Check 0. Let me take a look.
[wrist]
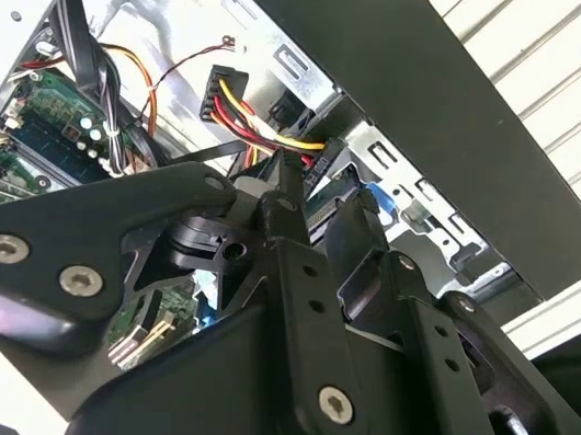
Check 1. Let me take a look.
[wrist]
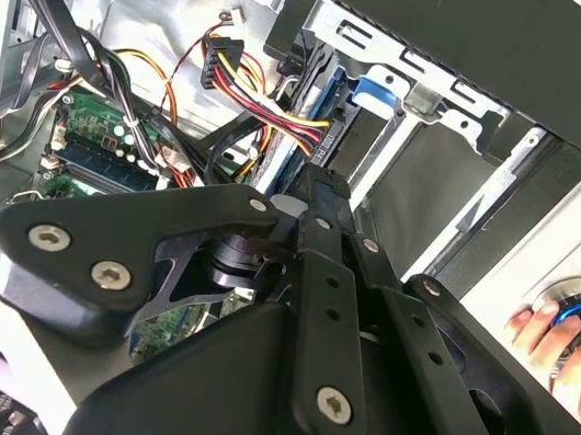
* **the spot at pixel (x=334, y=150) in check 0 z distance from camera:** 0.149 meters
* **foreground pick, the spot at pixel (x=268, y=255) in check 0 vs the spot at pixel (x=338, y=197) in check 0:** the spot at pixel (x=268, y=255) in check 0
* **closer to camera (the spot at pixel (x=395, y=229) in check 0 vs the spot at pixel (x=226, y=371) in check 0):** the spot at pixel (x=226, y=371) in check 0
